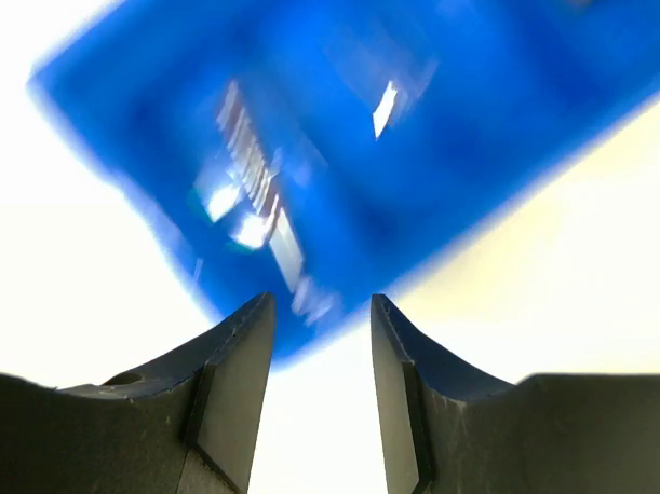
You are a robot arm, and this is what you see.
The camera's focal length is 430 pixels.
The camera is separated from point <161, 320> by 30 centimetres.
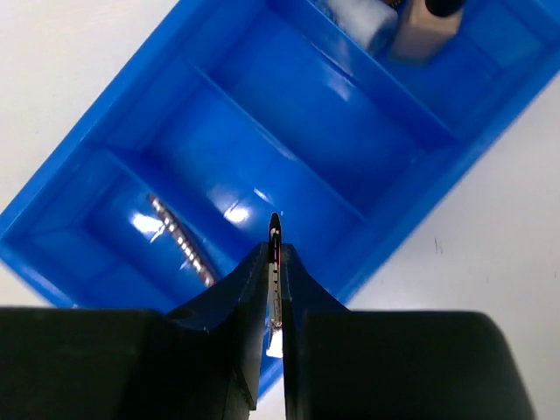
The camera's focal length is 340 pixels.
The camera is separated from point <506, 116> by 21 centimetres.
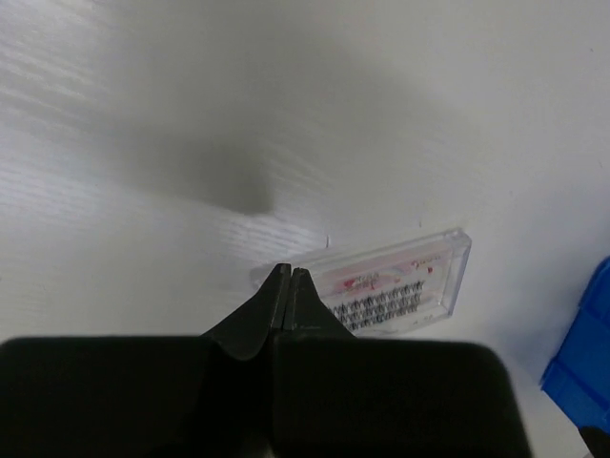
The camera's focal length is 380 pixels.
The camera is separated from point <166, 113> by 12 centimetres.
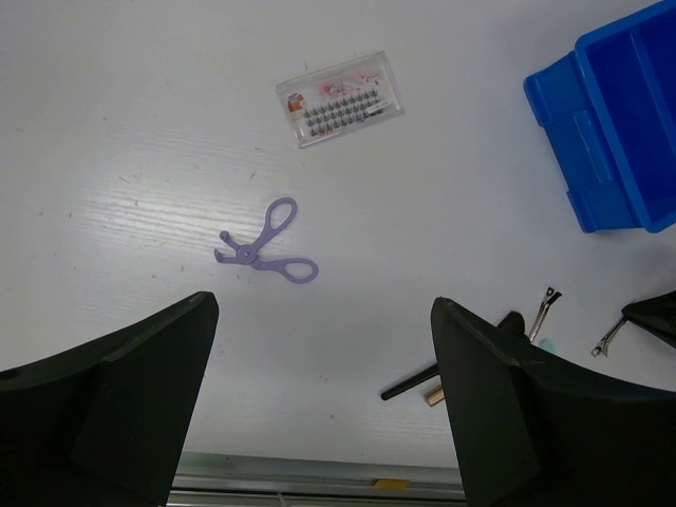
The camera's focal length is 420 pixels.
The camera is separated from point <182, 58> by 39 centimetres.
